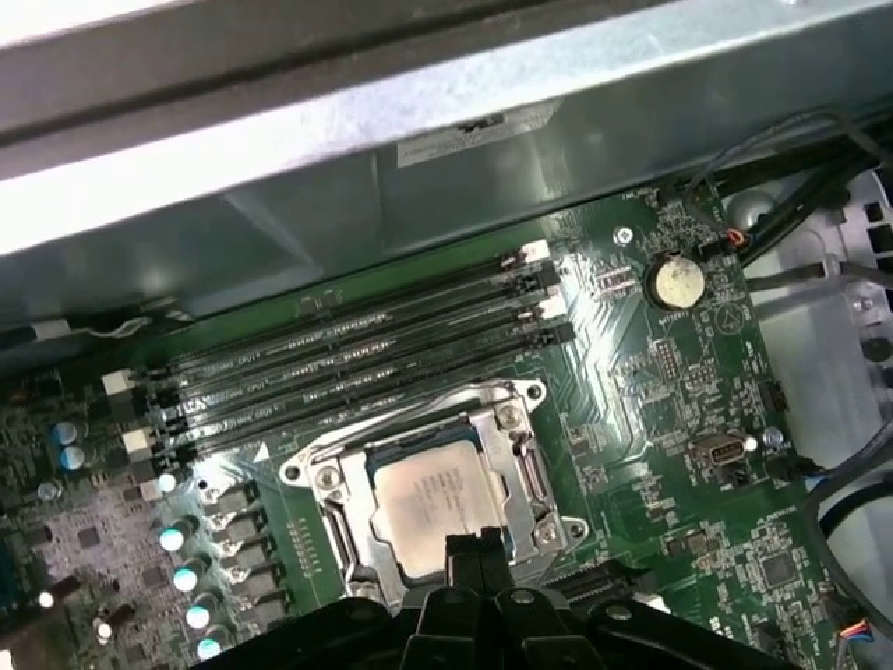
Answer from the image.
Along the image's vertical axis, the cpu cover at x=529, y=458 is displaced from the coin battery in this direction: down.
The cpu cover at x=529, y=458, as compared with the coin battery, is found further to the left in the image.
